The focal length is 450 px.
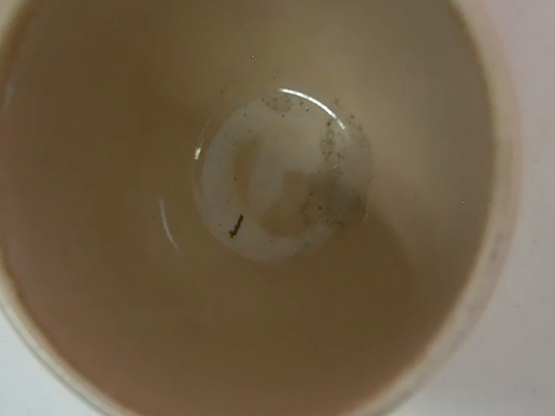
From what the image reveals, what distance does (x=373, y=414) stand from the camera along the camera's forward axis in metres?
0.067

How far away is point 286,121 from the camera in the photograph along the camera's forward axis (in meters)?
0.148

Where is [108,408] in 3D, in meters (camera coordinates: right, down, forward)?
(-0.027, 0.030, 0.069)

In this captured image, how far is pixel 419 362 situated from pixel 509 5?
12.5 centimetres

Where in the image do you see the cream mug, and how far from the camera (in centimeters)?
(240,151), 14.9 centimeters

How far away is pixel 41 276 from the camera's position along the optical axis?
78 mm

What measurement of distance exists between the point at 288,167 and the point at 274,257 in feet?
0.092

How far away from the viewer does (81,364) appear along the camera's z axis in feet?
0.236

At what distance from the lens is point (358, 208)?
0.480 feet

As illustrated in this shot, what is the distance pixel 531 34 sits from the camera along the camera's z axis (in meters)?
0.145

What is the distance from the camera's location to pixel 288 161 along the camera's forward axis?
14.9 cm

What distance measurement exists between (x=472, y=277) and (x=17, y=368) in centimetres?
16.8

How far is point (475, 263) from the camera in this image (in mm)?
66

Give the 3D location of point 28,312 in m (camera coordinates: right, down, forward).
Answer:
(-0.040, 0.016, 0.071)
